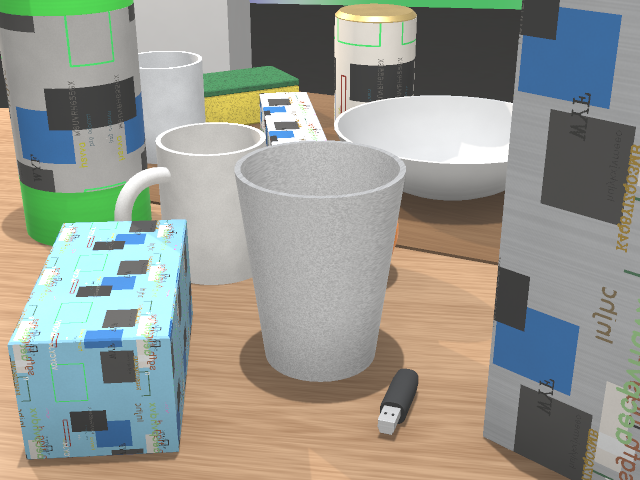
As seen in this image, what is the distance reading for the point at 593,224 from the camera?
0.342 m

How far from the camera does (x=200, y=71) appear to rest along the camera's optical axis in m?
0.751

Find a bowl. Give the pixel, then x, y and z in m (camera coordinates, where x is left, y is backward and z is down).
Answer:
[438, 141], at (-0.102, -0.769, -0.085)

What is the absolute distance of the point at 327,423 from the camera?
0.425m

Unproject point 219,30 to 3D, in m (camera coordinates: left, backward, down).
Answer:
(0.222, -1.976, -0.463)

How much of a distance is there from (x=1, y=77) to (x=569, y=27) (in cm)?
357.2

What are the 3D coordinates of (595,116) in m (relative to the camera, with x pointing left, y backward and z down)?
(-0.101, -0.328, -0.045)

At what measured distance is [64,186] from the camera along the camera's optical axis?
589mm

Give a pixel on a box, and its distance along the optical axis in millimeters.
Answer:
[106, 342], 379 millimeters

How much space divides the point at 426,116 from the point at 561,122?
0.443 metres

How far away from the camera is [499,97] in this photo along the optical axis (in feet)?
10.822

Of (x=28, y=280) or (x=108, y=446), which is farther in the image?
(x=28, y=280)

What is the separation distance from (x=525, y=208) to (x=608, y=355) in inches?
2.63

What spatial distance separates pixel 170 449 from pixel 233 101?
49.2 centimetres

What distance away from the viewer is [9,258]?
0.592 metres

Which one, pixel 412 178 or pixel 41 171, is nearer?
pixel 41 171

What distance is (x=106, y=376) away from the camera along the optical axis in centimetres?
38.5

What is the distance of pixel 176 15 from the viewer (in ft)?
6.482
